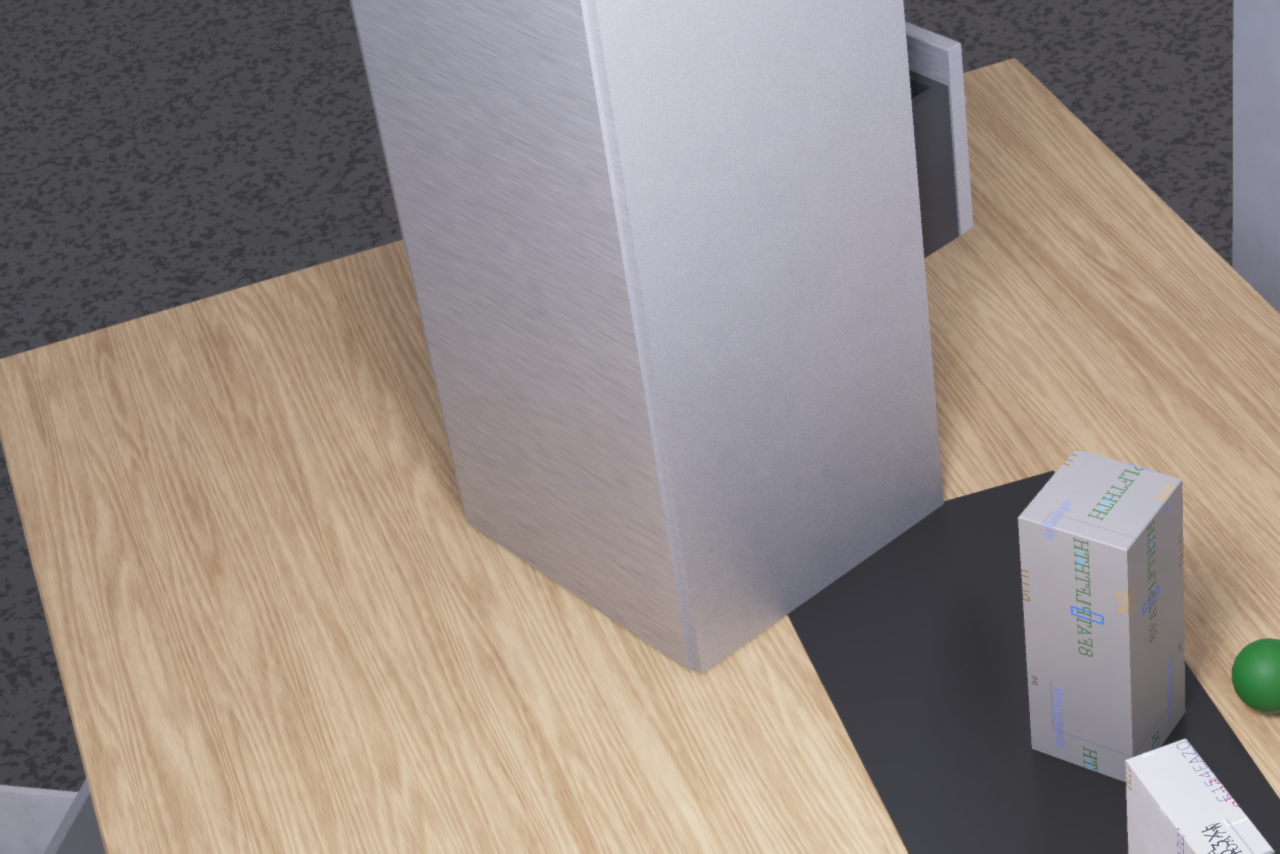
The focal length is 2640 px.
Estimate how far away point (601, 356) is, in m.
1.623
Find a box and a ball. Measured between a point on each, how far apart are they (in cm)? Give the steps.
Box: at (1104, 611), depth ~ 153.3 cm
Ball: at (1258, 675), depth ~ 161.6 cm
Gap across the image ~ 11.8 cm
Depth gap = 161.6 - 153.3 = 8.3 cm
Distance = sqrt(gap across the image**2 + depth gap**2) = sqrt(11.8**2 + 8.3**2) = 14.4 cm
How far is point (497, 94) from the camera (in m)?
1.564
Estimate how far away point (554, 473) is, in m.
1.752
